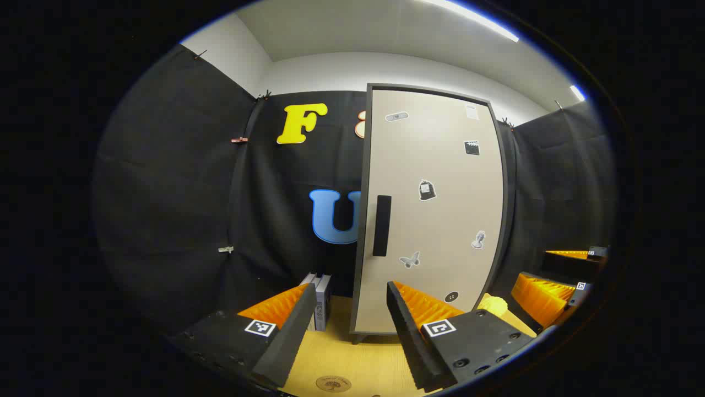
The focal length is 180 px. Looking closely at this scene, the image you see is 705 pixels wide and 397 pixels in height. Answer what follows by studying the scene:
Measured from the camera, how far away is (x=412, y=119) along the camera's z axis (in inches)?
14.90

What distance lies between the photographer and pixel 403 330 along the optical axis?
0.253 feet

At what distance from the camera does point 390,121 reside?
0.39 meters

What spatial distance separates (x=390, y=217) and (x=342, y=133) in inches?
28.05

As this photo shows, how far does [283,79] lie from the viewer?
3.155 ft

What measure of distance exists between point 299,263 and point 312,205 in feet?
1.20

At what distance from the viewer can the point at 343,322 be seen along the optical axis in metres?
0.60

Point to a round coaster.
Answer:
(333, 383)

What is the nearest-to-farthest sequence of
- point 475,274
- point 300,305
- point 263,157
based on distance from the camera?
point 300,305 → point 475,274 → point 263,157

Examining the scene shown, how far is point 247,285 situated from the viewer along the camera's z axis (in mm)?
860

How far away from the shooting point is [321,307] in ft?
1.63

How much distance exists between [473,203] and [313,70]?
1420mm

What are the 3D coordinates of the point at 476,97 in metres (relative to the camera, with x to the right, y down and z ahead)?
(0.388, -0.364, 0.349)

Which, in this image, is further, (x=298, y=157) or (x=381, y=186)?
(x=298, y=157)

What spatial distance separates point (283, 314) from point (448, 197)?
399 mm

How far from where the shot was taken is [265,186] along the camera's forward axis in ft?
2.91

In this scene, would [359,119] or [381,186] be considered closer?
[381,186]

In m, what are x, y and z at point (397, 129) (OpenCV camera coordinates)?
(0.112, -0.196, 0.384)

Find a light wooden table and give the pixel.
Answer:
[341,353]
